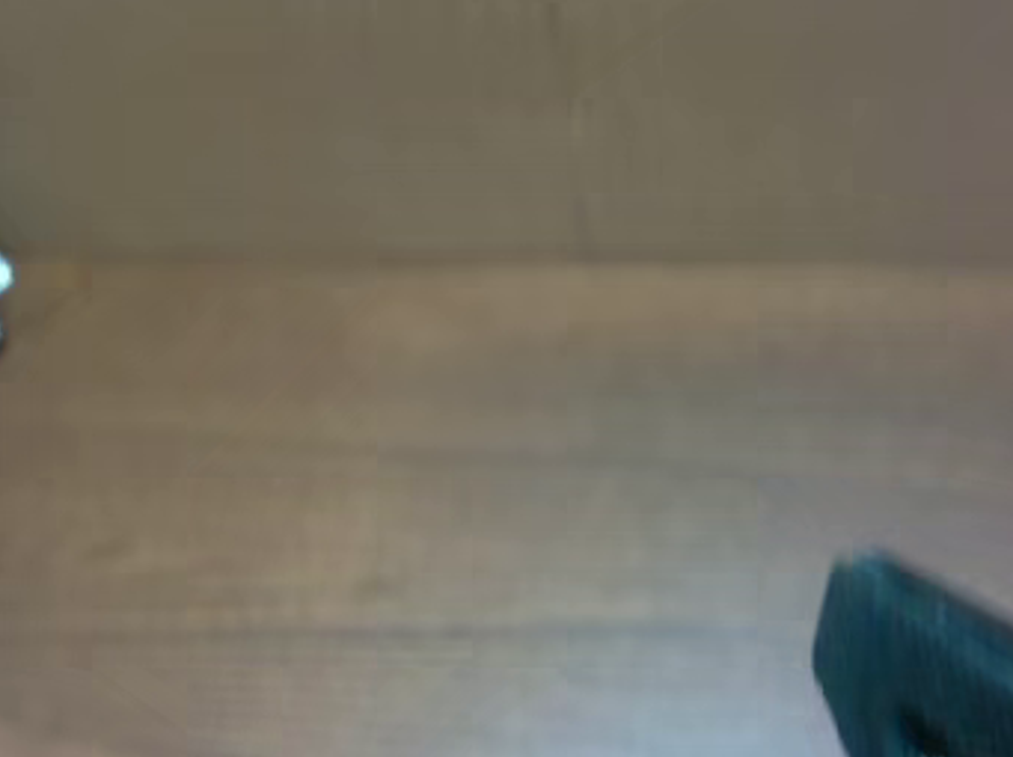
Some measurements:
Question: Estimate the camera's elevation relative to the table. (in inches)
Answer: 20.3 inches

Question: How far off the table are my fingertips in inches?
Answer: 16.8 inches

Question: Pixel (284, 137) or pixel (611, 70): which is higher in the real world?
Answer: Pixel (611, 70)

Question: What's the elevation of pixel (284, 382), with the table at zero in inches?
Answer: 0.0 inches

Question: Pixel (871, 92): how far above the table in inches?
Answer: 5.7 inches

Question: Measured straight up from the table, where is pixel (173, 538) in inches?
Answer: 0.0 inches

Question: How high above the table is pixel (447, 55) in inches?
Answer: 7.5 inches

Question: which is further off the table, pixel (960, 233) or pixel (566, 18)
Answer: Pixel (566, 18)

